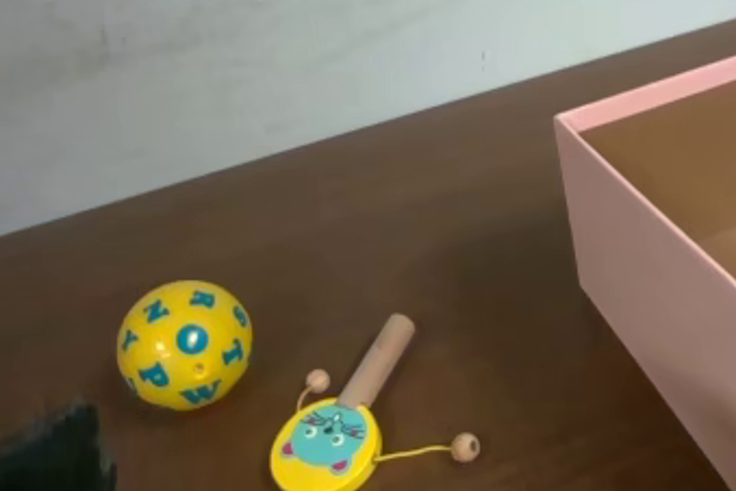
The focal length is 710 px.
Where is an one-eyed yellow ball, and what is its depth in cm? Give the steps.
Position in the image: (183, 348)
Edge pixels: (118, 345), (250, 345)
Apparent size = 250 − 118 = 132 px
Real size ≈ 6.1 cm
Depth = focal length × real size / apparent size = 710 × 6.1 / 132 = 32.8 cm
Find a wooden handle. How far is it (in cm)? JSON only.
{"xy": [376, 366], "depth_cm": 34.3}
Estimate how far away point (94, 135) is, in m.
0.582
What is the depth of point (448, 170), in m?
0.525
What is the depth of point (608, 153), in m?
0.340
